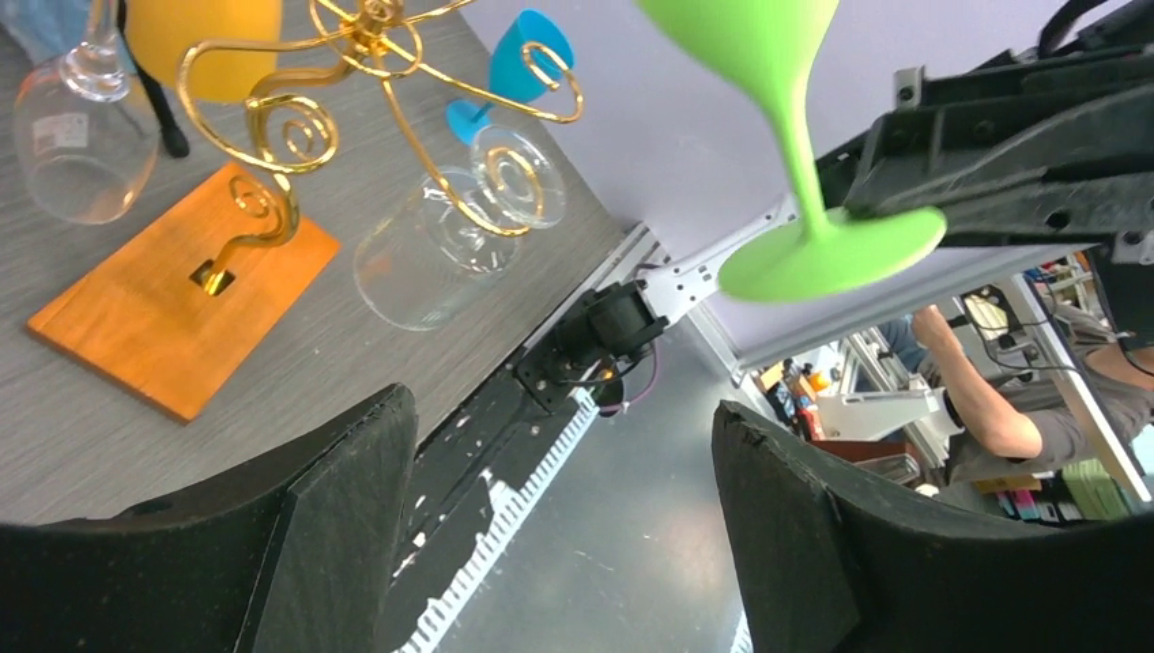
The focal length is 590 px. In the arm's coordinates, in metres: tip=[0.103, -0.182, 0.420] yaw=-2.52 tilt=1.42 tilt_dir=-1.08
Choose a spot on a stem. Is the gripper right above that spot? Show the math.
Stem: at (94, 74)
Where the gripper would land: (210, 559)
Offset right in the picture ≈ -0.142 m
Offset up in the picture ≈ 0.173 m
Picture right, in the arm's axes = (cos(yaw), sin(yaw)) = (cos(-2.52), sin(-2.52)) = (-0.813, -0.582)
Picture up, in the arm's axes = (-sin(yaw), cos(yaw)) = (0.582, -0.813)
Move = offset right × picture right + offset up × picture up = -0.142 × (-0.813, -0.582) + 0.173 × (0.582, -0.813) = (0.216, -0.058) m
Goal = tip + move = (0.103, -0.182) + (0.216, -0.058) = (0.319, -0.240) m
Distance to move = √(0.216² + (-0.058)²) = 0.224 m
Lined up (within 0.02 m)? 0.224 ≥ 0.02, so no
